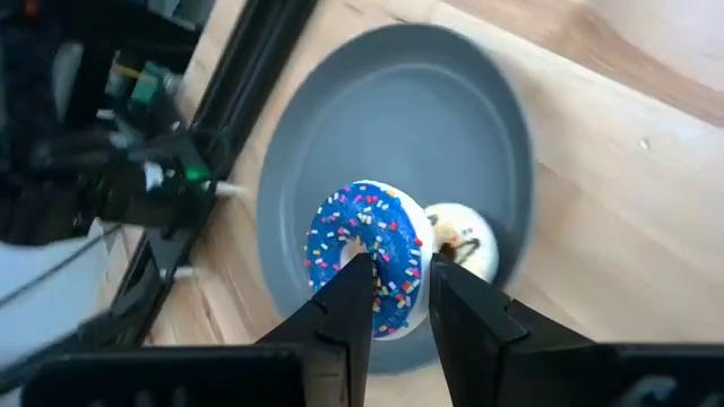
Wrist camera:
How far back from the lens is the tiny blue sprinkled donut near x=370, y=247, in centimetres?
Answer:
Estimated at 10.6 cm.
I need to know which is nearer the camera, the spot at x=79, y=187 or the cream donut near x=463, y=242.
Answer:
Pretty sure it's the cream donut near x=463, y=242.
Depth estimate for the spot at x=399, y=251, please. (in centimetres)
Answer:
Approximately 10.1 cm.
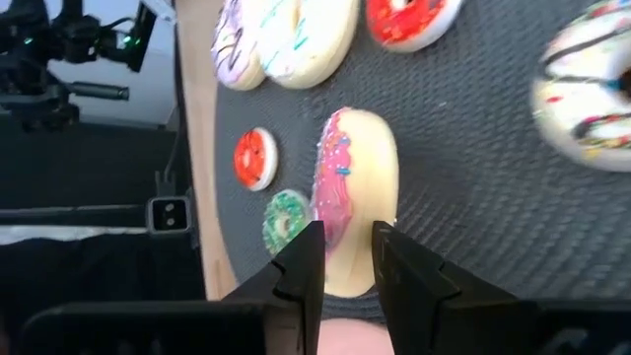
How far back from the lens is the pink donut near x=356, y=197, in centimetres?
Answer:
Estimated at 10.1 cm.
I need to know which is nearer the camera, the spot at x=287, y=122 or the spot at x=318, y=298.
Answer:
Pretty sure it's the spot at x=318, y=298.
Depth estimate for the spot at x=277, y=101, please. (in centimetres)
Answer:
Approximately 26.0 cm.
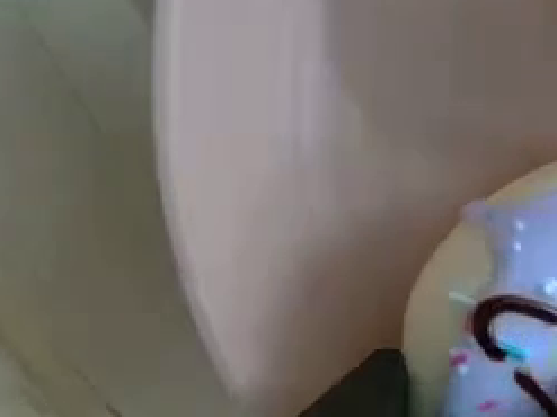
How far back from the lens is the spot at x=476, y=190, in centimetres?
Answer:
Estimated at 11.8 cm.
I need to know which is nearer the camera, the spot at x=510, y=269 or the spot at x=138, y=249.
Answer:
Pretty sure it's the spot at x=510, y=269.
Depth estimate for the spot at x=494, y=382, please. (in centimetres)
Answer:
Approximately 9.1 cm.
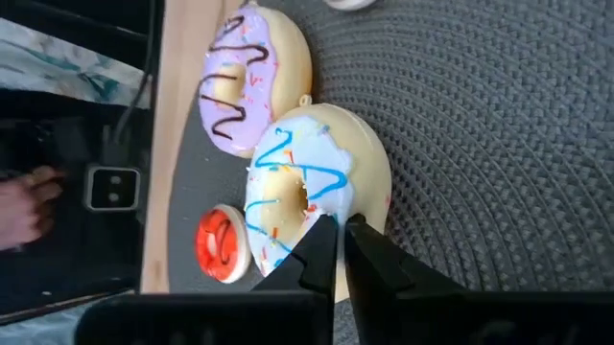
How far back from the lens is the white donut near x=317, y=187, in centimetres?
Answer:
Estimated at 11.6 cm.
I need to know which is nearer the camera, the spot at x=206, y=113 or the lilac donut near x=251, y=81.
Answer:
Pretty sure it's the lilac donut near x=251, y=81.
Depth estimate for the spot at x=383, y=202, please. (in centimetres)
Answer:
Approximately 11.7 cm.
